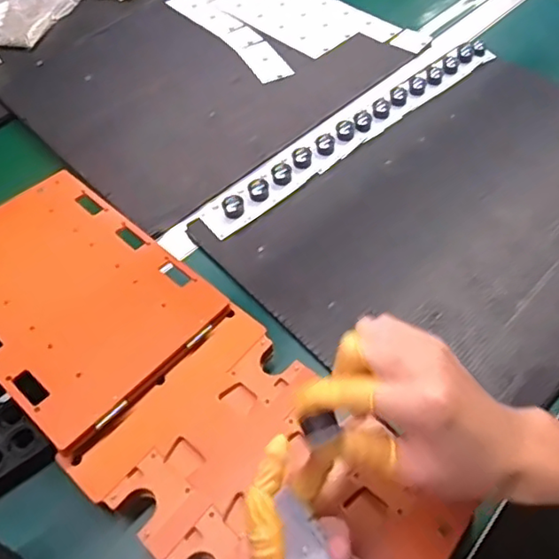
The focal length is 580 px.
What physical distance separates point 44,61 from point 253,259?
452mm

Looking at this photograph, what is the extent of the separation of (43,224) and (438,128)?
1.428 feet

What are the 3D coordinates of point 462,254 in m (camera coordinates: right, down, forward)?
(0.181, -0.025, 0.561)

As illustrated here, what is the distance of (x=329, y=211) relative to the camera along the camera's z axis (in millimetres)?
595

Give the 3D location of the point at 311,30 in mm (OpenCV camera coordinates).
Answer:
(45, -356, 786)

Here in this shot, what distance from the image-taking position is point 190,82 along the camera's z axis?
2.411 ft

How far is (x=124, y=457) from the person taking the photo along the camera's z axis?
44.6 cm

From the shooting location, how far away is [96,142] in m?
0.679

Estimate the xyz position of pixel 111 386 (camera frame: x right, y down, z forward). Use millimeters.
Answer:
(-122, 76, 455)

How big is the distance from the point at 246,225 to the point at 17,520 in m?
0.303

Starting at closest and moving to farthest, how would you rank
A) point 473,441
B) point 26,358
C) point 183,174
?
point 473,441, point 26,358, point 183,174

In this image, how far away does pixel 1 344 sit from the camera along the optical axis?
0.473 metres

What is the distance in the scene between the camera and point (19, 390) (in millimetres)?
452

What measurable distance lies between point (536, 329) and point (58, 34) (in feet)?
2.416

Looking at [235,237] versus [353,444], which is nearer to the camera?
[353,444]

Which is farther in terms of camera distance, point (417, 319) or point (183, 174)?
point (183, 174)

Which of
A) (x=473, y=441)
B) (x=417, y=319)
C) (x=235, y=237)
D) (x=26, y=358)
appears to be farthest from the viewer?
(x=235, y=237)

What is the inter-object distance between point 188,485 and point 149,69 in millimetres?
535

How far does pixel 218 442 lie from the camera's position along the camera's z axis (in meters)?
0.447

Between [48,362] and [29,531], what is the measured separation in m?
0.118

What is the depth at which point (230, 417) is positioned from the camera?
1.497 feet

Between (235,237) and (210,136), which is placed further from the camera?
(210,136)

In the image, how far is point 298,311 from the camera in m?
0.536
